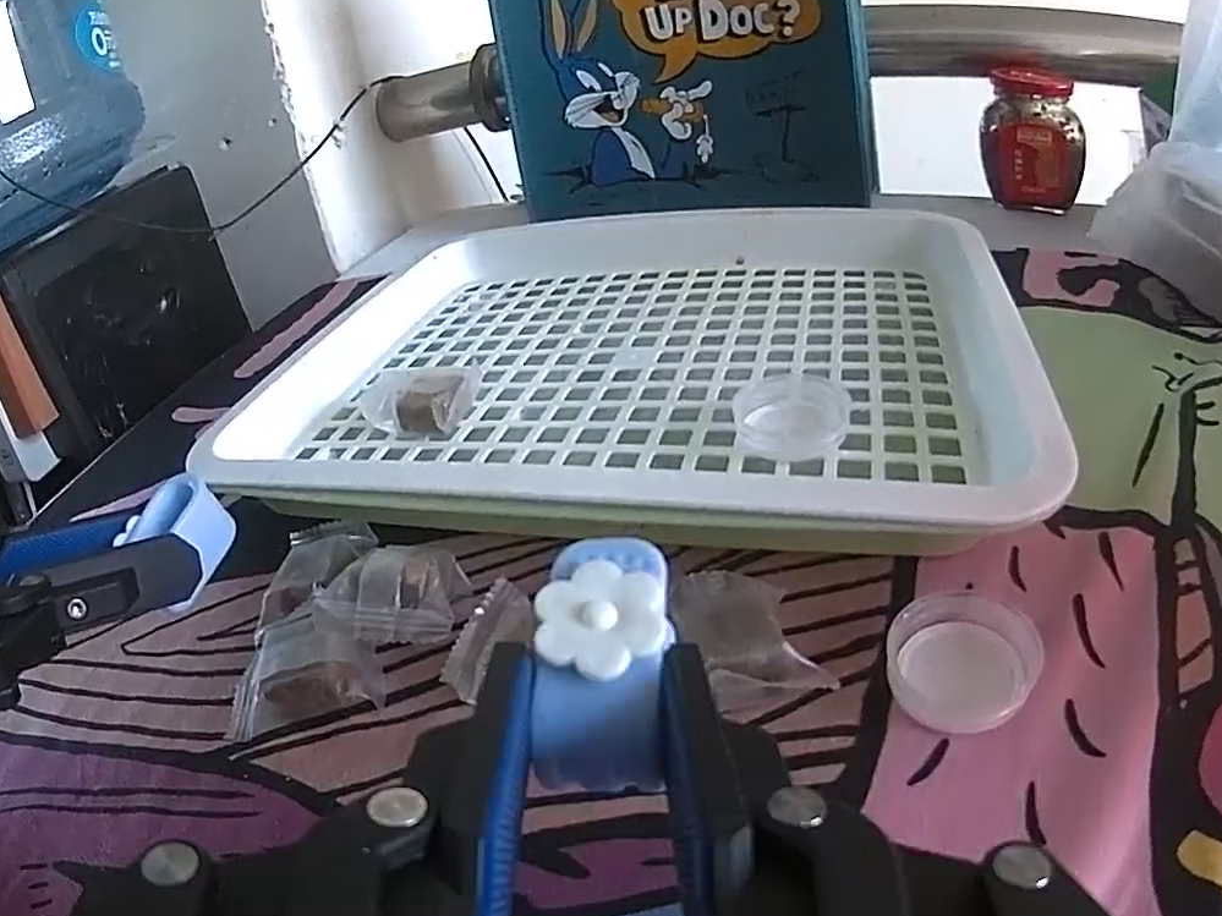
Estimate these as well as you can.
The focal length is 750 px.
- Any idea how wide the white flower is, in inches? Answer in JSON.
- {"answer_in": 0.8}
- Who is nearer to the camera, the white flower or the red jar? Answer in JSON.
- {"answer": "white flower"}
- From the camera, how far is the blue cartoon-rabbit bag, in inches? Answer in JSON.
- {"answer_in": 17.5}
